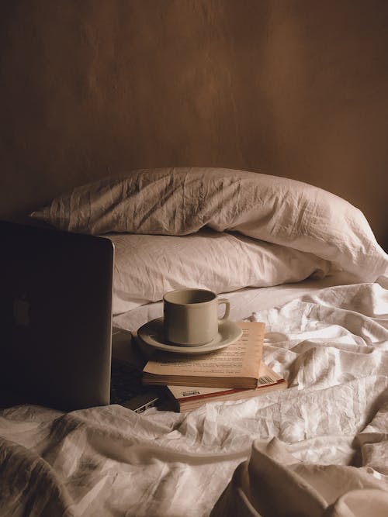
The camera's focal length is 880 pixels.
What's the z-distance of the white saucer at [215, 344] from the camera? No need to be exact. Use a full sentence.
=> In this image, the depth of the white saucer at [215, 344] is roughly 1.3m.
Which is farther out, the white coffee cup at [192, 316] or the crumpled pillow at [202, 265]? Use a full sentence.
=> From the camera's viewpoint, the farther of the white coffee cup at [192, 316] and the crumpled pillow at [202, 265] is the crumpled pillow.
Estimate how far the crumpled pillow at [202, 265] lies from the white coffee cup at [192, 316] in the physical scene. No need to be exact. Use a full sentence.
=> The crumpled pillow at [202, 265] lies at a distance from the white coffee cup at [192, 316] of about 0.4m.
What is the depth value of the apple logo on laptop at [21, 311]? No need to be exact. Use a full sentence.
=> The z-distance from the camera to the apple logo on laptop at [21, 311] is 1.2m.
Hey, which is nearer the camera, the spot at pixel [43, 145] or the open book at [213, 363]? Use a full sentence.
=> Checking the spot at pixel [43, 145] against the open book at [213, 363], the one with less depth is the open book at [213, 363].
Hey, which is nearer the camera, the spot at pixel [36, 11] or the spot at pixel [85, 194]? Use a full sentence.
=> Between the spot at pixel [36, 11] and the spot at pixel [85, 194], the one that comes first in depth is the spot at pixel [85, 194].
